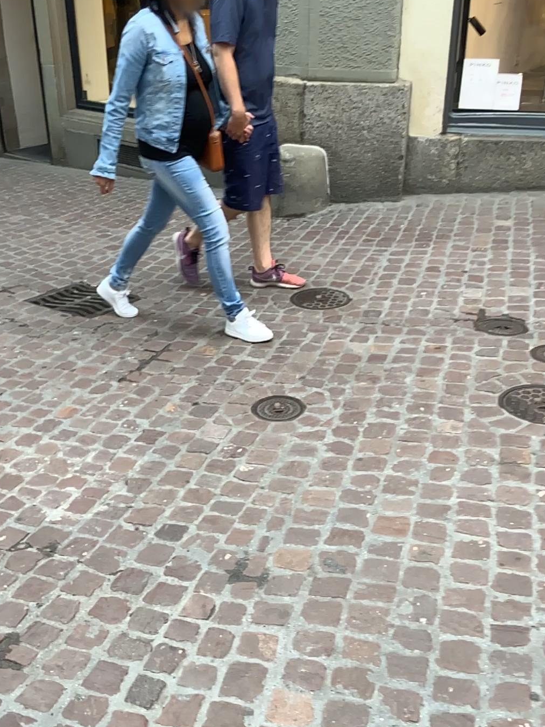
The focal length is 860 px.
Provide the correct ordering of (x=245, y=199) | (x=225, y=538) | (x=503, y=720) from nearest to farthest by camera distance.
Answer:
(x=503, y=720) → (x=225, y=538) → (x=245, y=199)

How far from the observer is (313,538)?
243 cm

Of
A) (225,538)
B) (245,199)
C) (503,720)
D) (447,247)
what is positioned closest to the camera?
(503,720)

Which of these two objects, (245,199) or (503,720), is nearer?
(503,720)

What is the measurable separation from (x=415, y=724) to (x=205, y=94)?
281cm

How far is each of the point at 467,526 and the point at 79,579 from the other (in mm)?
1083

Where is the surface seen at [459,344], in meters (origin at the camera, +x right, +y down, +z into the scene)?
(0.77, -0.08, 3.60)

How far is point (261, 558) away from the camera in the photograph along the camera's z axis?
92.6 inches

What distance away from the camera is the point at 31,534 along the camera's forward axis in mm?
2478

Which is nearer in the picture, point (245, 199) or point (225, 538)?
point (225, 538)

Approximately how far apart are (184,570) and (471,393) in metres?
1.38

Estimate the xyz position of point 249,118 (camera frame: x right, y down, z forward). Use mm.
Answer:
(-108, -1129, 4014)

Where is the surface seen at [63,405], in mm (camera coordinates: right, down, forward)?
(-798, 160, 3264)

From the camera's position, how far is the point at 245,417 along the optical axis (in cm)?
312

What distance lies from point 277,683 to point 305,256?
125 inches

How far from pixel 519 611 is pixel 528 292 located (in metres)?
2.30

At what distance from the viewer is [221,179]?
13.4ft

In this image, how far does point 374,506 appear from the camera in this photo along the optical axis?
256cm

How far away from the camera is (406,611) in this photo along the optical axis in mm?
2126

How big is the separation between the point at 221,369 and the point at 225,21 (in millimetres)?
1558

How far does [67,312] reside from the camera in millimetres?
4231

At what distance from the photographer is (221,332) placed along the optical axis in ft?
12.8
